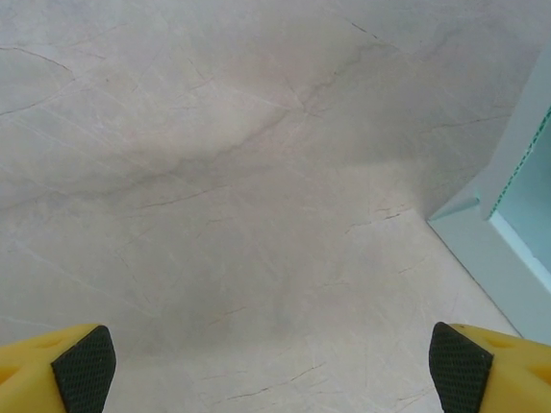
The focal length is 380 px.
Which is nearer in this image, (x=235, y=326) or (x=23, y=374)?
(x=23, y=374)

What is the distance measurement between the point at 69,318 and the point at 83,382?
0.283 ft

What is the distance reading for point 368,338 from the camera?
0.174m

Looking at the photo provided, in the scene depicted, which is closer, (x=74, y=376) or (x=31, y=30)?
(x=74, y=376)

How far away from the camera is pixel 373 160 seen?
0.200m

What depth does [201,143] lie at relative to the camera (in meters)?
0.184

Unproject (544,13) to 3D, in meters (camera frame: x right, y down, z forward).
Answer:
(0.184, -0.132, 0.257)

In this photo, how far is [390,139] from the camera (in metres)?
0.205

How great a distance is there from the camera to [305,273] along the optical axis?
17.6 cm

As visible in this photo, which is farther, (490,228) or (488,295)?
(488,295)

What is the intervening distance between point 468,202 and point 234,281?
0.108 metres

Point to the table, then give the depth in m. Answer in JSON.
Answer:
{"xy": [209, 162], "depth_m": 0.182}

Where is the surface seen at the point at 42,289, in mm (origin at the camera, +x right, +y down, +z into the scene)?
(-96, 34, 153)

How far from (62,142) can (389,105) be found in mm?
170

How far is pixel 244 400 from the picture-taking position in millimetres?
157

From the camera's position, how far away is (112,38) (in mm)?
190

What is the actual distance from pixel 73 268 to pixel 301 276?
9.9 centimetres

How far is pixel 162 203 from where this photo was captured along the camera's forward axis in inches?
6.78
